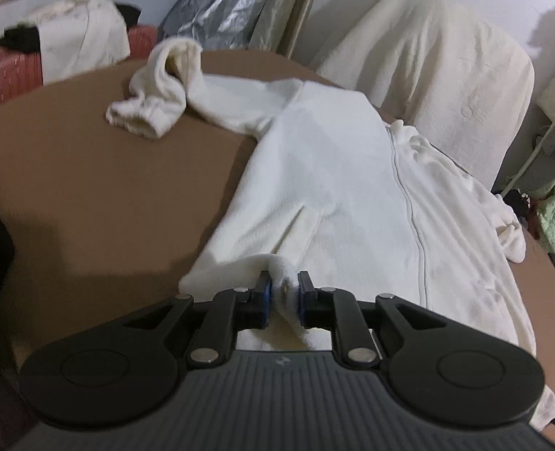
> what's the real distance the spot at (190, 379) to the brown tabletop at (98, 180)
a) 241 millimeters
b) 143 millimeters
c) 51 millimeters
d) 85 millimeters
a
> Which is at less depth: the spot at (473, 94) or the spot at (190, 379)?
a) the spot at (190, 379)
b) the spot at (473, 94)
a
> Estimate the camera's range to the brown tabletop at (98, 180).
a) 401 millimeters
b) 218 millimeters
b
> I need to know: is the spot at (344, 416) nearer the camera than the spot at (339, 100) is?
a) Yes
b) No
a
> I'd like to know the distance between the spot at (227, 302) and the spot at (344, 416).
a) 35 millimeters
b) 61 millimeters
b
